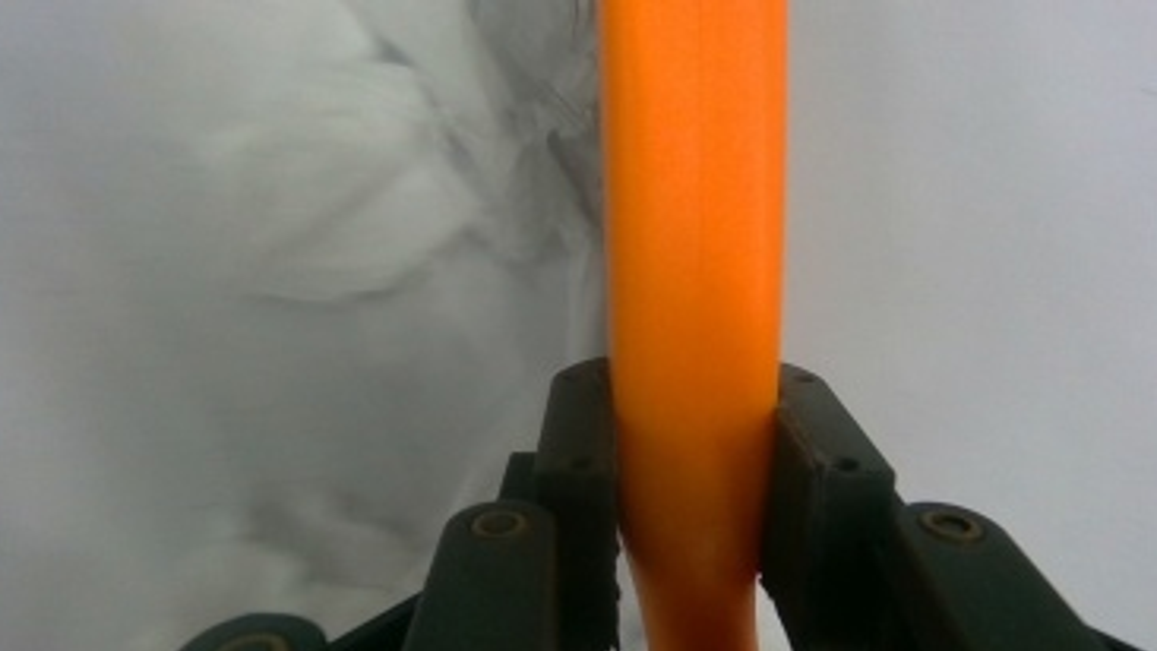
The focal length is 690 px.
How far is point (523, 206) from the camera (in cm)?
14.6
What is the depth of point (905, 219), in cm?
16.2
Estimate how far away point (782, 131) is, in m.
0.082
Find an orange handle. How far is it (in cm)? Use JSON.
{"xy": [693, 55], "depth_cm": 7.6}
